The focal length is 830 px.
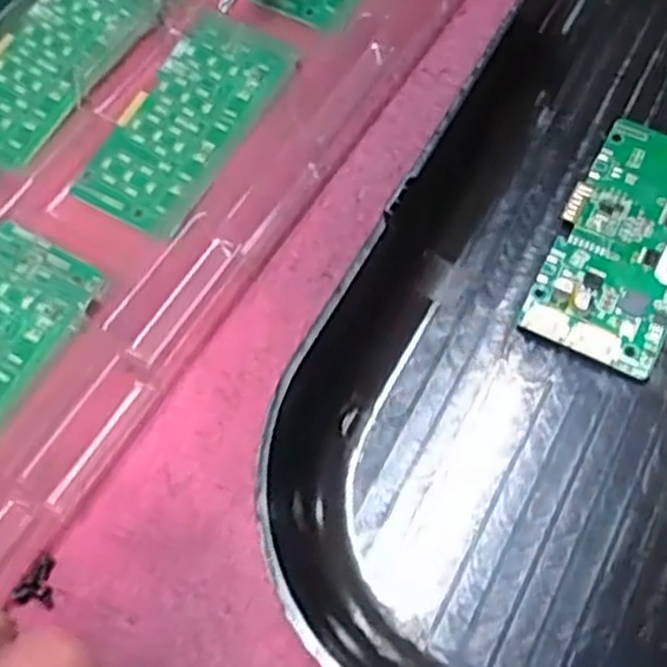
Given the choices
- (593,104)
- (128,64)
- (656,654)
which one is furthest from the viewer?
(128,64)

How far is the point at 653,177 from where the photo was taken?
0.286m

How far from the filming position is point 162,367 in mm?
295

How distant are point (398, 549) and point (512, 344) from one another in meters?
0.076

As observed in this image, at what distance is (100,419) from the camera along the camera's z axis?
287 millimetres

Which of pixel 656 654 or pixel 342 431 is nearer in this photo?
pixel 656 654

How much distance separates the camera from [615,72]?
1.026ft

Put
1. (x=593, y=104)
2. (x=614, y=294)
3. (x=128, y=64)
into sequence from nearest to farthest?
(x=614, y=294) → (x=593, y=104) → (x=128, y=64)

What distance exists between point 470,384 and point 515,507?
4.2 cm

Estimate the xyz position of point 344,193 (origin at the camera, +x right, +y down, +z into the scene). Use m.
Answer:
(0.005, -0.054, 0.315)

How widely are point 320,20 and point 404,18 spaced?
0.035m

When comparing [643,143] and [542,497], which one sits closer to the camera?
[542,497]

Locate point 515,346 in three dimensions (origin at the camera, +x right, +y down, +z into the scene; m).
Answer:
(0.062, 0.004, 0.274)

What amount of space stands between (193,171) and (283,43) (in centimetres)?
6.7

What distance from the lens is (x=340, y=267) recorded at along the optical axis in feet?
0.990

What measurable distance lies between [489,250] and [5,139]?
0.196 m

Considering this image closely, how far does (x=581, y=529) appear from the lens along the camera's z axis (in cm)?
25.1

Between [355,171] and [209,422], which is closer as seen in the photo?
[209,422]

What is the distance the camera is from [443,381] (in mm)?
274

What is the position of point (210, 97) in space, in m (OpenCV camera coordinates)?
(-0.047, -0.093, 0.330)

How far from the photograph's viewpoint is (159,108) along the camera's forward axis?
1.093ft

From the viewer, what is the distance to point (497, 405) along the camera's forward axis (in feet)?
0.878

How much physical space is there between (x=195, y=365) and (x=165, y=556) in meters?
0.063
